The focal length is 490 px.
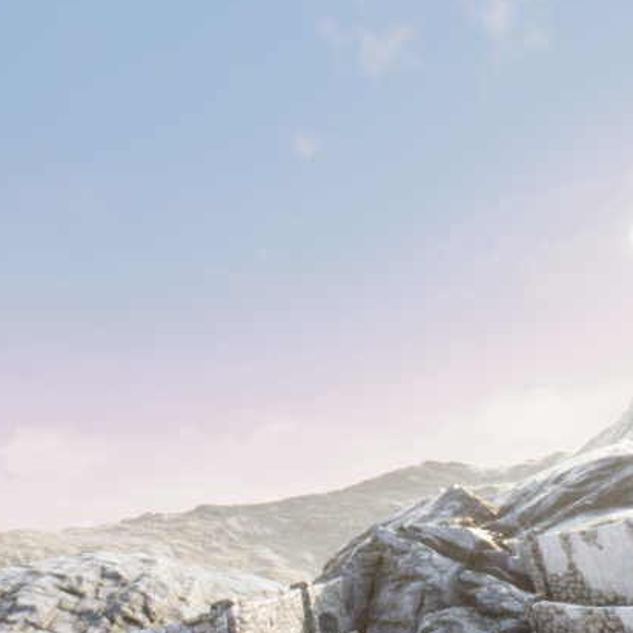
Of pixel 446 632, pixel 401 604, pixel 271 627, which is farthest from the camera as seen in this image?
pixel 401 604

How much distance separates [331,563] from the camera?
102 feet

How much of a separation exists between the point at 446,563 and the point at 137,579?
42.0ft

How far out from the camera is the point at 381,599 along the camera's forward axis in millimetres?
19180

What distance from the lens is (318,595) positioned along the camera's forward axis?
1876cm

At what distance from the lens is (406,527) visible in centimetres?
2157

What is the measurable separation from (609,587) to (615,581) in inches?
15.3

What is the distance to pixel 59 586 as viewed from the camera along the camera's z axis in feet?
62.8

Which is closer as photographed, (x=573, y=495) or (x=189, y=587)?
(x=189, y=587)

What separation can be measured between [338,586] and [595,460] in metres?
16.9

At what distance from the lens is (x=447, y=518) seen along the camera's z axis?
25.2 metres

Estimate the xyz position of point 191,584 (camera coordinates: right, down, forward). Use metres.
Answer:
(-5.63, 12.39, 21.87)

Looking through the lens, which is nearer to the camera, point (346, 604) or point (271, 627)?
point (271, 627)

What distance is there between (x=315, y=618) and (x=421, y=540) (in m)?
6.01

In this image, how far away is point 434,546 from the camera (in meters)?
20.0

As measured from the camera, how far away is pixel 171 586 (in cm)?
2021

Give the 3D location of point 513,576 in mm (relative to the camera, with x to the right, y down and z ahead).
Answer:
(7920, 10481, 18158)

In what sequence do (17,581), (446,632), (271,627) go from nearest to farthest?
(271,627) < (446,632) < (17,581)

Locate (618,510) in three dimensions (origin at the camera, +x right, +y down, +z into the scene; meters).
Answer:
(14.67, 9.51, 21.95)

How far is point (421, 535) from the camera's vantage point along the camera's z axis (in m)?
20.7

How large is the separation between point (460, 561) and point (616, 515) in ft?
24.9

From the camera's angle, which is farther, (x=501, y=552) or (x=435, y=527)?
(x=435, y=527)

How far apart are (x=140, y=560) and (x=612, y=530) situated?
20.2m
